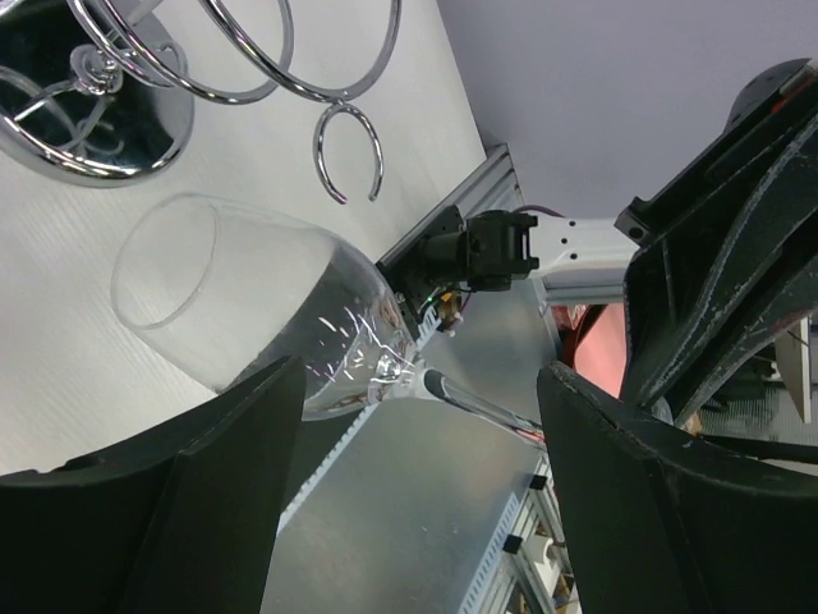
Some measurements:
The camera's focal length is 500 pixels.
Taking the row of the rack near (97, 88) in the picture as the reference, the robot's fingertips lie below it.
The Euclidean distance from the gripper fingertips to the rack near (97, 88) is 33.1 centimetres.
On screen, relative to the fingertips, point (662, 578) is lower.
